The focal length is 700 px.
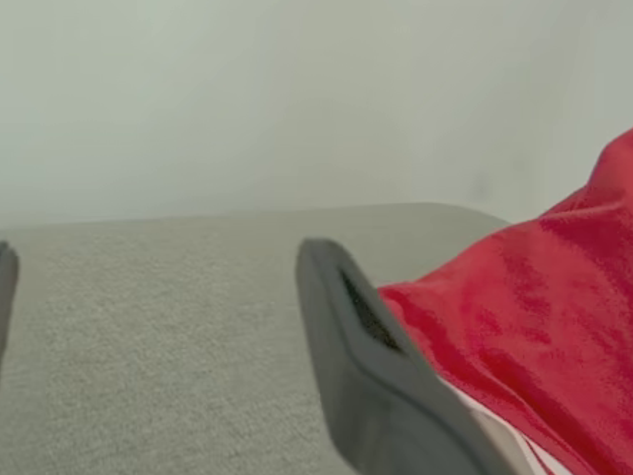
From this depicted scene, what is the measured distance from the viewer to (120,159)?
22.96 inches

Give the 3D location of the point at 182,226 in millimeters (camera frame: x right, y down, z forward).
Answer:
(-80, -5, 428)

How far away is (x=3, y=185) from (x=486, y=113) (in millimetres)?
635

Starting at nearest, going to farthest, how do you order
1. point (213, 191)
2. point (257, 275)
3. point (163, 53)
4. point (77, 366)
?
point (77, 366) → point (257, 275) → point (163, 53) → point (213, 191)

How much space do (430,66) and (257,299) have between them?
21.04 inches

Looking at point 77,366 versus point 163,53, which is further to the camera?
point 163,53

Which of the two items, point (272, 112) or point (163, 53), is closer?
point (163, 53)

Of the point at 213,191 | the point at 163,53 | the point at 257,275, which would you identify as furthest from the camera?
the point at 213,191

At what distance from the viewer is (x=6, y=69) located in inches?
18.43

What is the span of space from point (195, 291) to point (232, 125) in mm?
337

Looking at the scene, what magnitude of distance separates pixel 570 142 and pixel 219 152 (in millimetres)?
669

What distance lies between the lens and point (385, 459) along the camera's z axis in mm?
79

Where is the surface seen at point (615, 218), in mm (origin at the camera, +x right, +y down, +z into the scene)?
(118, -9, 325)

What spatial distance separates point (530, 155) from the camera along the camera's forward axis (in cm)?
108.0

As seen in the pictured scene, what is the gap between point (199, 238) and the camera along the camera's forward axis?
41.6 cm

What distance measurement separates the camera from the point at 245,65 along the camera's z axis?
24.84 inches

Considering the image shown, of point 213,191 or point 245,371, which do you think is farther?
point 213,191

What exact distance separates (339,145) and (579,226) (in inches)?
18.49

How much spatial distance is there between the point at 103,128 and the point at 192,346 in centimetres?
31.2

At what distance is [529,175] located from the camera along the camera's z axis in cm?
110.9

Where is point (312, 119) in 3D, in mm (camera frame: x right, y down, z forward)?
(-4, -119, 730)

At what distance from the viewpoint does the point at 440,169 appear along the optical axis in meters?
0.939

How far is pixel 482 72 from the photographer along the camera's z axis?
2.947 feet
